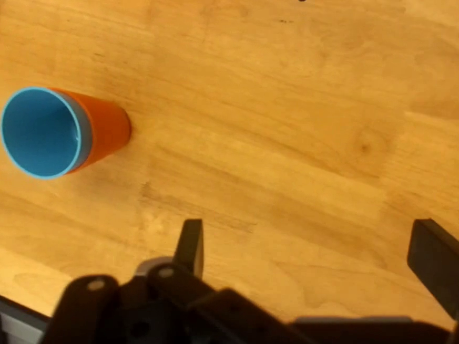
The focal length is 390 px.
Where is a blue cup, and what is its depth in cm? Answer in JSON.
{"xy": [46, 129], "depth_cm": 38.8}
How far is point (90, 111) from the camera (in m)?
0.342
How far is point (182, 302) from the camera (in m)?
0.098
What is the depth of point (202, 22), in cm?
37.6
